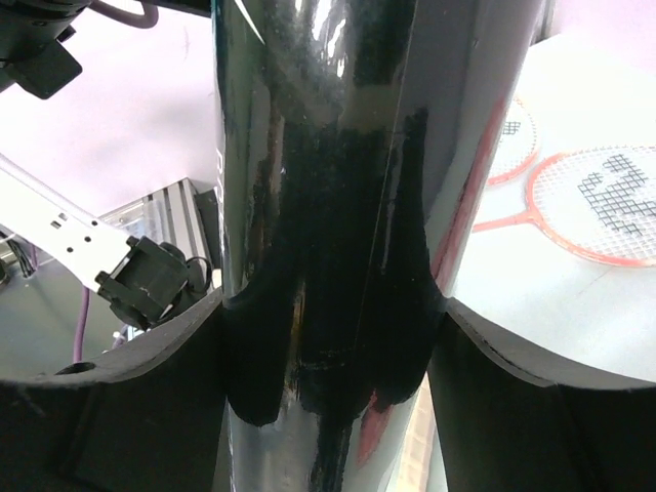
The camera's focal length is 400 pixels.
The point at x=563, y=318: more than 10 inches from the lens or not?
Yes.
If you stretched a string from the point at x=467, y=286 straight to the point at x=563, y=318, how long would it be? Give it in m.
About 0.102 meters.
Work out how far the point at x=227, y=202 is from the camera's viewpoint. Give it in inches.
About 3.6 inches.
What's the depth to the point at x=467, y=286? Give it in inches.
About 18.3 inches.
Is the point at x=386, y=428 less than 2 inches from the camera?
No.
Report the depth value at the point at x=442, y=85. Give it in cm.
About 7.0 centimeters.
